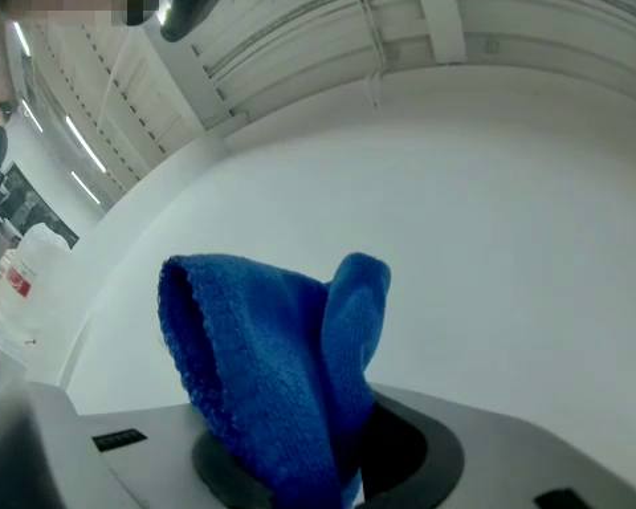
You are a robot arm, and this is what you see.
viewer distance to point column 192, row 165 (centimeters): 157.4
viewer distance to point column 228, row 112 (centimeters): 175.8
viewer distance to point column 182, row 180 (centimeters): 152.1
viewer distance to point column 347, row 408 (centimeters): 6.3
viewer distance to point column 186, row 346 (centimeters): 6.3
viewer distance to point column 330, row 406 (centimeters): 6.5
